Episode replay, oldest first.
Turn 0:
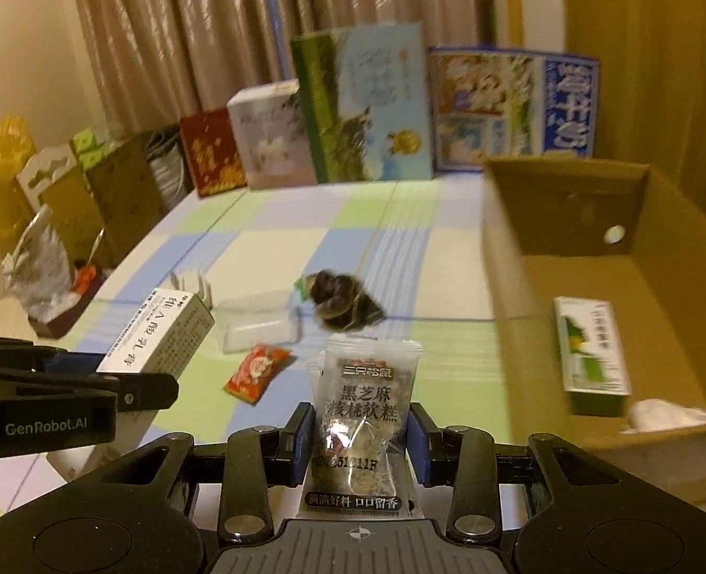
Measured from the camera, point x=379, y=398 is 5.3 in away.
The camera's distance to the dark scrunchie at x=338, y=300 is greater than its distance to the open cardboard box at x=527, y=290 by 6.9 in.
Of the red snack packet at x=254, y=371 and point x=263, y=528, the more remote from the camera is the red snack packet at x=254, y=371.
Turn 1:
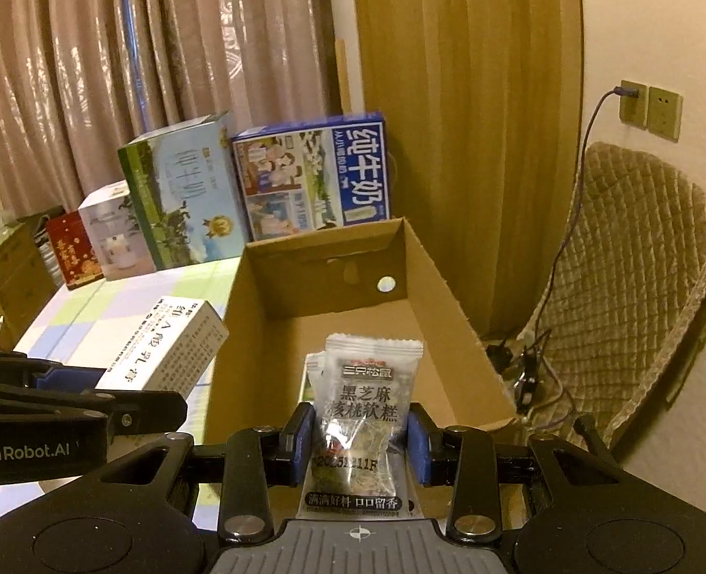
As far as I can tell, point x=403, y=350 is 5.8 in from the camera.
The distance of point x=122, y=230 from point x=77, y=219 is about 4.9 in.
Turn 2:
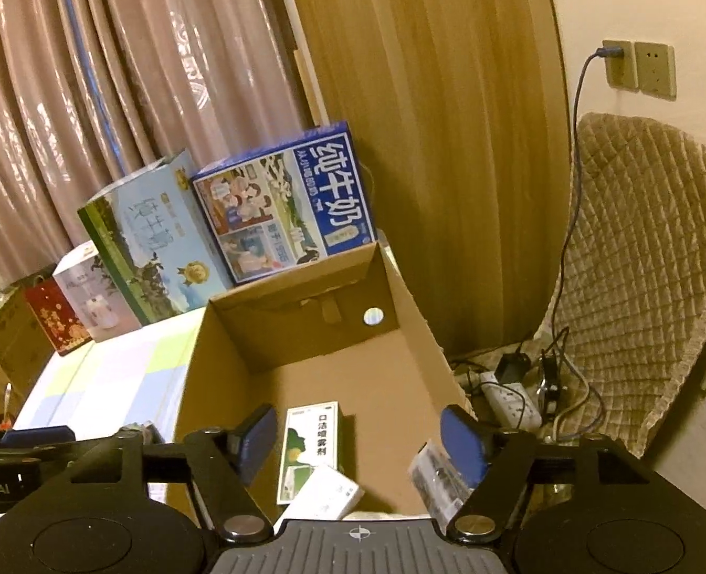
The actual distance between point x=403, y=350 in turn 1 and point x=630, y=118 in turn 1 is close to 30.7 in.
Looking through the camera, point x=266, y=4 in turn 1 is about 49.4 in away.
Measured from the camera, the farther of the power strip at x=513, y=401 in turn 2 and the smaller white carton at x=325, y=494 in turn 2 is the power strip.
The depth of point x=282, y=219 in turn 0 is 24.4 in.
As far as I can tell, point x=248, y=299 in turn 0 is 18.6 in from the camera.
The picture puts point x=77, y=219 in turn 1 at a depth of 26.9 in.
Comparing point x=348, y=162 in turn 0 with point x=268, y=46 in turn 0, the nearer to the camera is point x=348, y=162 in turn 0.
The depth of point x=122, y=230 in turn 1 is 27.4 in.
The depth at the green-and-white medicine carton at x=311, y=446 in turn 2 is 14.0 in.
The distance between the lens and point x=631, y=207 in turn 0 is 15.2 in.
